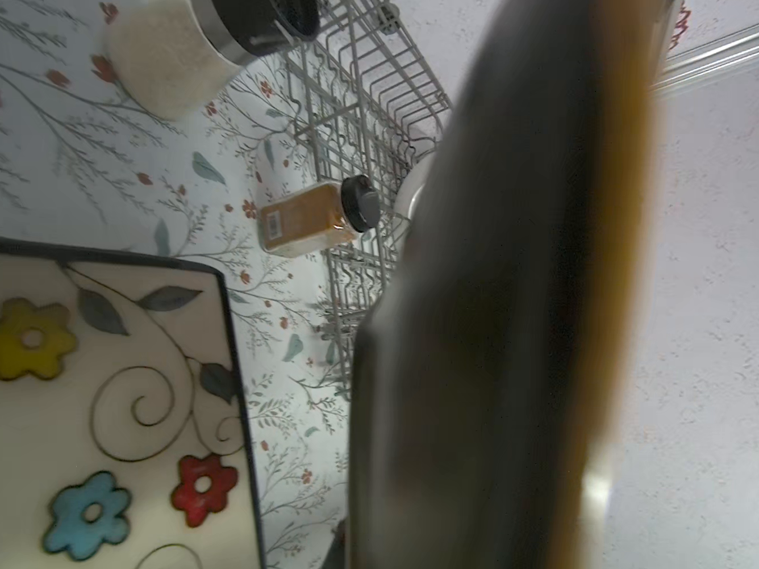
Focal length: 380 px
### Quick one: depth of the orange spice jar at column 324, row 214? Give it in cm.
approx. 31.7 cm

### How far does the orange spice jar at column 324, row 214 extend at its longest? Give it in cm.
approx. 11.2 cm

